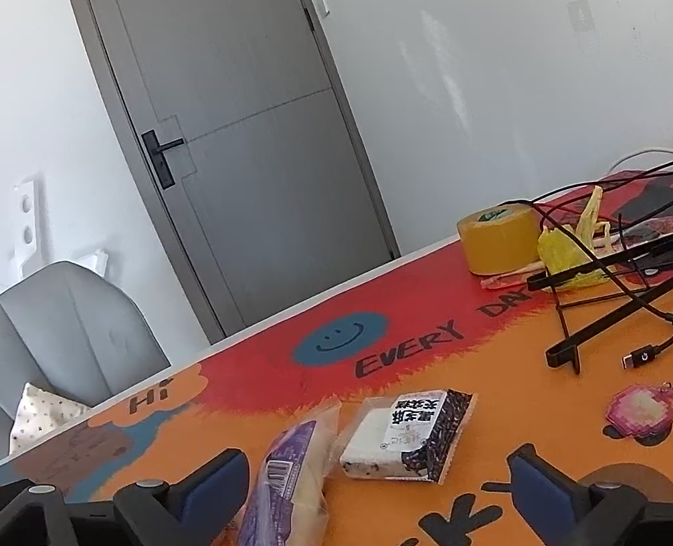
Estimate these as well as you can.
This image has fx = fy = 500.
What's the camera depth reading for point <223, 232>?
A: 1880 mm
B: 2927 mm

A: 1880 mm

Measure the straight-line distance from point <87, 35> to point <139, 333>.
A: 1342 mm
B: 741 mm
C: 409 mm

A: 1342 mm

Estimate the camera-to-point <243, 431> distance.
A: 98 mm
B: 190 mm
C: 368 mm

C: 368 mm

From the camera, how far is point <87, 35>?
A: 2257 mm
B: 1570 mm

B: 1570 mm

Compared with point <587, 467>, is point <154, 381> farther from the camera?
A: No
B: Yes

B: Yes

